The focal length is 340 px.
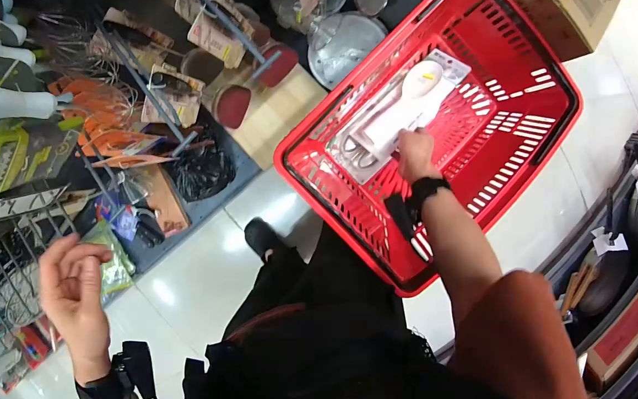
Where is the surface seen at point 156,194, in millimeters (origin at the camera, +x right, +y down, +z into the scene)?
(-541, -11, 1049)

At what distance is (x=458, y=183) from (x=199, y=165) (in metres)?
0.731

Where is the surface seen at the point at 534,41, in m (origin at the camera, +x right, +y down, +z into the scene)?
(0.373, -0.243, 0.437)

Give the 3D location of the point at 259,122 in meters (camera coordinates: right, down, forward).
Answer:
(-0.173, -0.224, 0.962)

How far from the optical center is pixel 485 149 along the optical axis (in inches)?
24.55

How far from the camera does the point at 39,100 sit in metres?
0.168

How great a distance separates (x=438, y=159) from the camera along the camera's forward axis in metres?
0.722

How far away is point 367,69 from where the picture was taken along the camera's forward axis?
0.466 meters

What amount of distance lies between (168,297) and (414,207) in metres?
3.972

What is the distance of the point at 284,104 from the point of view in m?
0.952

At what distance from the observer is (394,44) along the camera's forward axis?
17.91 inches

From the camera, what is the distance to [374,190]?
2.389ft

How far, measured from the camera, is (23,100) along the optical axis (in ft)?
0.496

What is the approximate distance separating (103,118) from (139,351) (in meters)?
0.339

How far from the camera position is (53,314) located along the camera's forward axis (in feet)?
0.720
